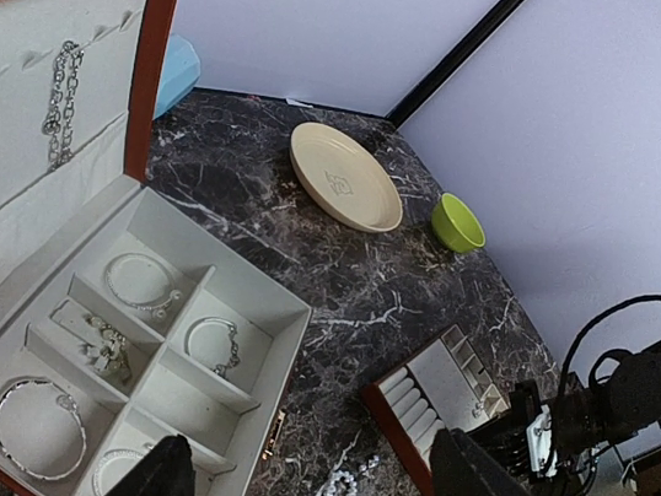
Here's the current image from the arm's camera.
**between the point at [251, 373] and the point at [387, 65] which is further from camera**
point at [387, 65]

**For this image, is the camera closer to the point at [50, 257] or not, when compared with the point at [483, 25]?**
yes

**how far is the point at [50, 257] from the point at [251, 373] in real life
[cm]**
18.4

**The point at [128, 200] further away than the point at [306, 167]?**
no

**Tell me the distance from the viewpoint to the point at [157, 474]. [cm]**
7.0

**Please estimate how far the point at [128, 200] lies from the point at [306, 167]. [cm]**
31.3

